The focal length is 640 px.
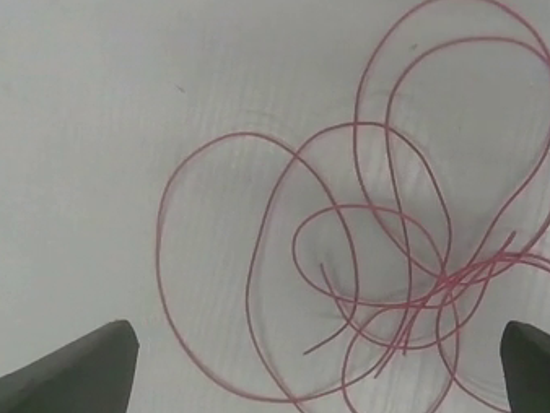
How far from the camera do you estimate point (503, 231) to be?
245mm

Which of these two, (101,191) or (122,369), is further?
(101,191)

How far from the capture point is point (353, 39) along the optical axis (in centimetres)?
25.9

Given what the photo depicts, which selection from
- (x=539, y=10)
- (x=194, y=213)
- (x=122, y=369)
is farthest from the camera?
(x=194, y=213)

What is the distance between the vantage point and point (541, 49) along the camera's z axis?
0.787ft

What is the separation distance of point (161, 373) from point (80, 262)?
0.06 meters

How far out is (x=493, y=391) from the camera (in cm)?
24.8

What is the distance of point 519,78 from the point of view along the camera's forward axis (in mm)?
242

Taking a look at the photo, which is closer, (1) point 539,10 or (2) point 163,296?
(1) point 539,10

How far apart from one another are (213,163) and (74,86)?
0.07 meters

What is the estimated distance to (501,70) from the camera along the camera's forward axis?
9.60 inches

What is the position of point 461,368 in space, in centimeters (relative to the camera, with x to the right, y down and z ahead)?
(7.7, 6.6, 25.1)

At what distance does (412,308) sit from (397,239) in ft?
0.10

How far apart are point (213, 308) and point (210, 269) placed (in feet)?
0.06

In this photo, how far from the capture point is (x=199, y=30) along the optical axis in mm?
277

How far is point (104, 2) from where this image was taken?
0.29 m

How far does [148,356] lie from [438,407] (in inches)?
5.18

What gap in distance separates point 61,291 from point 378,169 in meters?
0.16

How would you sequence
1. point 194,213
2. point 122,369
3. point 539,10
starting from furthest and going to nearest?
1. point 194,213
2. point 539,10
3. point 122,369

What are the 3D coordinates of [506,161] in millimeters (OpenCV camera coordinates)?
(90, -17, 244)

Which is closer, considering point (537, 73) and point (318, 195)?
point (537, 73)

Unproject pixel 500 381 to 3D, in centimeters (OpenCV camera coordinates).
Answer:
(9.2, 7.1, 24.7)

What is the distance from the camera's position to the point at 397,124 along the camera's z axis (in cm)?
25.5
